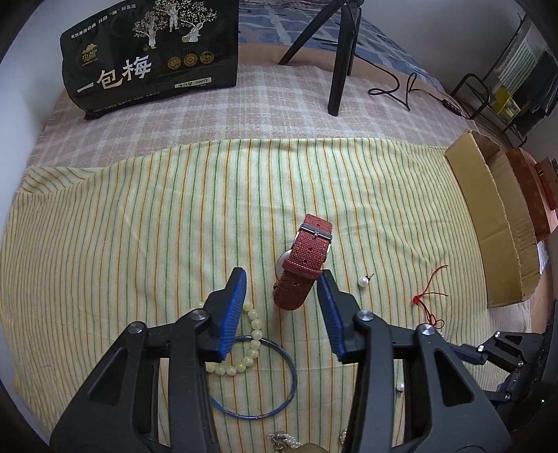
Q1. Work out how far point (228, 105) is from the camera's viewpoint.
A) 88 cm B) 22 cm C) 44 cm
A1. B

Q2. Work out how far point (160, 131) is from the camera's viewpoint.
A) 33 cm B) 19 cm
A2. B

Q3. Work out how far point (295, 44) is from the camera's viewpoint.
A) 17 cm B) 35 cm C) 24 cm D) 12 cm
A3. C

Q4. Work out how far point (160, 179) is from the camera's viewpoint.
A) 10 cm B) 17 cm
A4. B

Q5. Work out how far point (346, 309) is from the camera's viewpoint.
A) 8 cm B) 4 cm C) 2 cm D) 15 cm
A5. A

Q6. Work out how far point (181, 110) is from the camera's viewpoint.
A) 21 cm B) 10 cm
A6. A

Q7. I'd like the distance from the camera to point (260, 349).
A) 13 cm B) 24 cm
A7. A

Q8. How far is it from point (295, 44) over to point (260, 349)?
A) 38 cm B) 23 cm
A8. A

